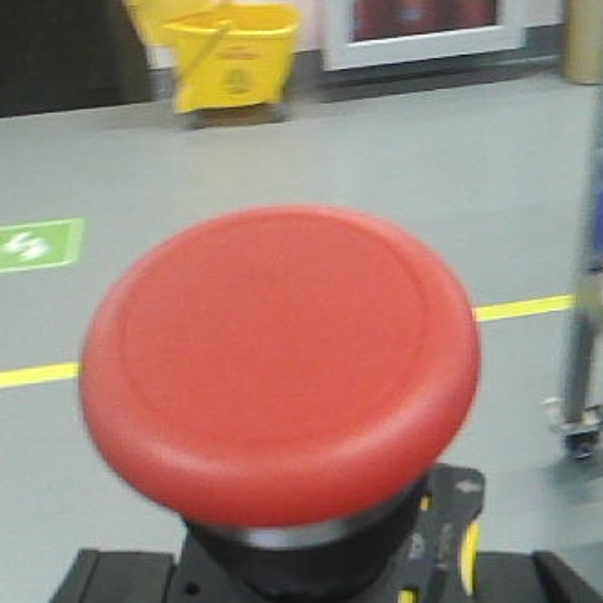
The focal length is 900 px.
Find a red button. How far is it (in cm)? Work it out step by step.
Location: (282, 364)
Endpoints: (80, 367), (480, 367)
Span in pixels = 480 - 80 = 400 px
Actual span ~ 4.3 cm
Depth = focal length * actual span / span in pixels = 900 * 4.3 / 400 = 9.7 cm
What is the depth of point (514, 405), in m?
1.74
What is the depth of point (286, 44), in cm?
296.8
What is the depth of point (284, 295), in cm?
10.5
